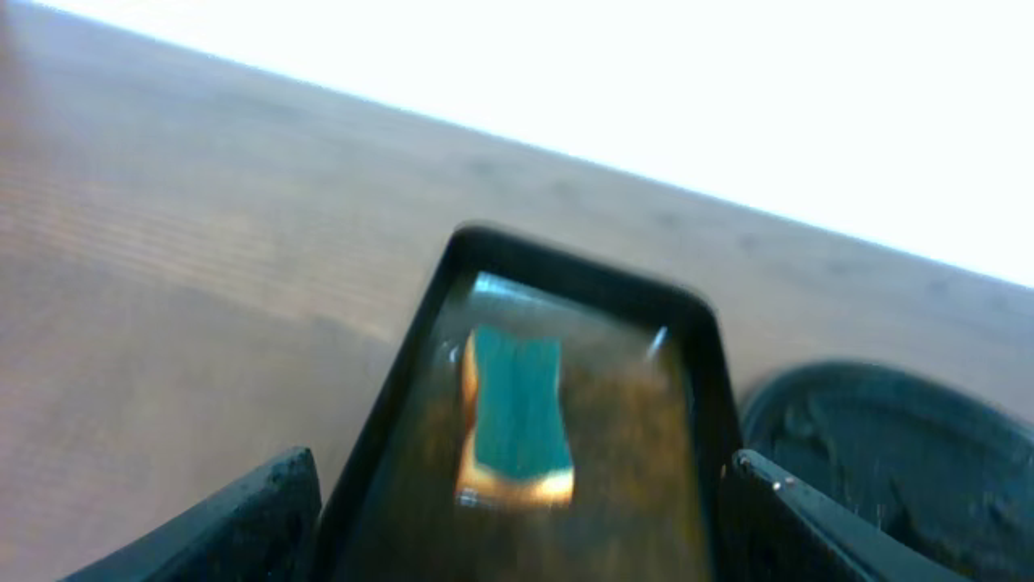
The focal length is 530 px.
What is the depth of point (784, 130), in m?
0.561
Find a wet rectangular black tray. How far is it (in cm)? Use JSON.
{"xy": [648, 404], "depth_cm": 32.8}
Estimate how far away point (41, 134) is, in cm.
37.3
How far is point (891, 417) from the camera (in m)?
0.379
